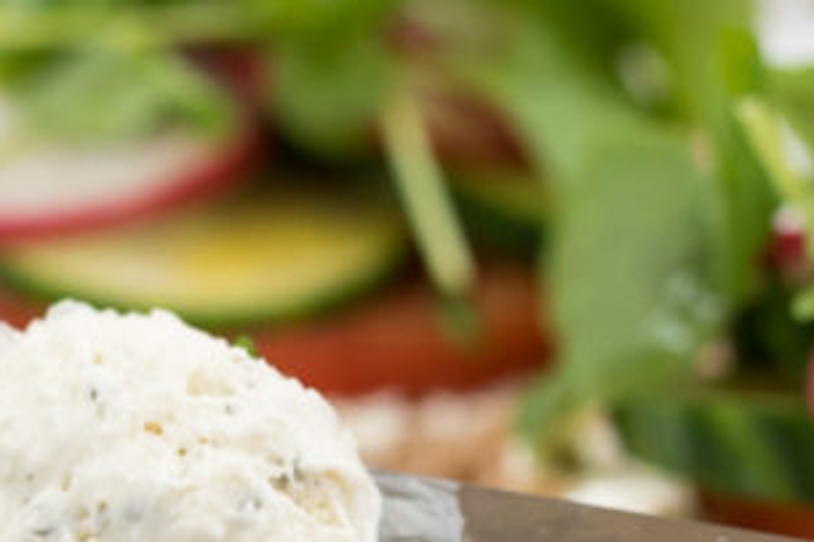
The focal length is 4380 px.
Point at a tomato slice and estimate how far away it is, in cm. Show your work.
Location: (417, 340)
Edge pixels: (265, 359), (543, 321)
Span in the image = √((543 - 265)² + (359 - 321)²) = 281 px
Real span ≈ 2.4 cm
Depth = focal length · real span / span in the image = 4380 · 2.4 / 281 = 37.4 cm
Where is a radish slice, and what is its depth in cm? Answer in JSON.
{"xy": [28, 182], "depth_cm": 38.7}
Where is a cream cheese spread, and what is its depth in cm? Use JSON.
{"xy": [153, 532], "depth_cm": 27.7}
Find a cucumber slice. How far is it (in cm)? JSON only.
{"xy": [222, 257], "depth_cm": 38.2}
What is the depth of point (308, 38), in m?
0.381
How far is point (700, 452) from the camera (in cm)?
33.2
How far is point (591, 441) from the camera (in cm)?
35.2
